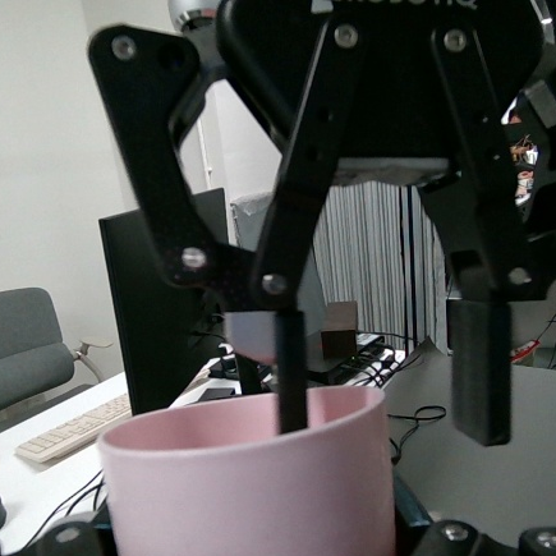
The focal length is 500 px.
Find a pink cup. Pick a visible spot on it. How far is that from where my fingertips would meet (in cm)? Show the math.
Where the fingertips would meet: at (270, 499), depth ≈ 16.4 cm
Pink cup: at (239, 518), depth ≈ 9.3 cm
Forward = object depth - fingertip depth = 9.3 - 16.4 = -7.1 cm
Right of the fingertips ≈ -0.1 cm
Down from the fingertips ≈ -2.3 cm
Straight-line distance = √(forward² + right² + down²) = √((-7.1)² + (-0.1)² + (-2.3)²) = 7.5 cm
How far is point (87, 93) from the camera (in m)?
2.358
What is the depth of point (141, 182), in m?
0.115
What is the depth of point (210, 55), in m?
0.125
